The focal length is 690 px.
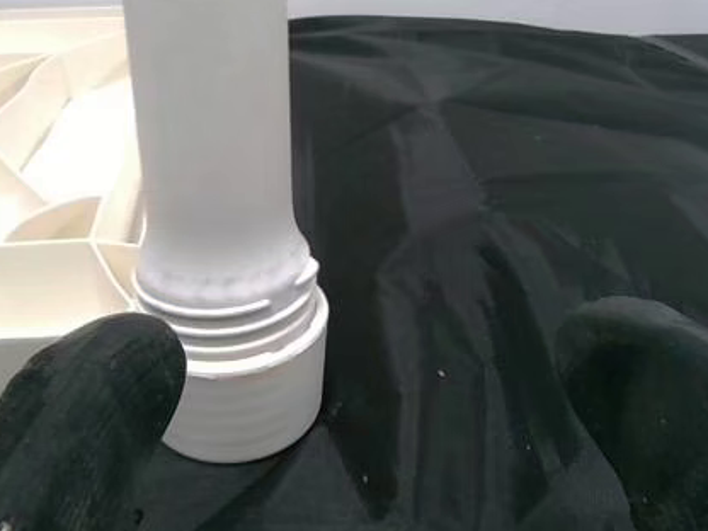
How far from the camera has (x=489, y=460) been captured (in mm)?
171

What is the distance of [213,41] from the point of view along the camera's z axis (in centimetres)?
12.5

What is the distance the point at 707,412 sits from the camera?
0.234 feet

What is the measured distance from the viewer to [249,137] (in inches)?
5.41

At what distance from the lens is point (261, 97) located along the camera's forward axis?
136 millimetres

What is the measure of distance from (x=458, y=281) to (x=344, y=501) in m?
0.11

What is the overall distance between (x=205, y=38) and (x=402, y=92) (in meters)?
0.32

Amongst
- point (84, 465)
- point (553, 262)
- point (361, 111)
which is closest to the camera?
point (84, 465)

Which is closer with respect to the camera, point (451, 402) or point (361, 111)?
point (451, 402)

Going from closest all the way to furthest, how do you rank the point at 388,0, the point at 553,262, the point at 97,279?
the point at 97,279 → the point at 553,262 → the point at 388,0

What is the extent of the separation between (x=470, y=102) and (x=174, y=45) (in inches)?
12.74

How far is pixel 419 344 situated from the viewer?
211mm

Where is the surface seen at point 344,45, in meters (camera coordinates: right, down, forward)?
(-0.008, -0.171, 0.531)

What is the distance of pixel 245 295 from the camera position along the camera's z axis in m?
0.15

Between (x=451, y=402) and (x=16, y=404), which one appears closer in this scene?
(x=16, y=404)

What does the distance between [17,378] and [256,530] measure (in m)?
0.09

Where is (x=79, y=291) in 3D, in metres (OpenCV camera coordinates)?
(-0.069, 0.007, 0.169)

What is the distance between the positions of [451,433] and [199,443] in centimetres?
6.4

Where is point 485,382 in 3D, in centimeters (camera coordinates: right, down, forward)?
(3.7, 3.3, 19.8)

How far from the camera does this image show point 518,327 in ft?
0.73

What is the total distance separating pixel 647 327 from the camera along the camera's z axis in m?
0.08

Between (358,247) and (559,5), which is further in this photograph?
(559,5)

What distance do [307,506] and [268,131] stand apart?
0.276ft
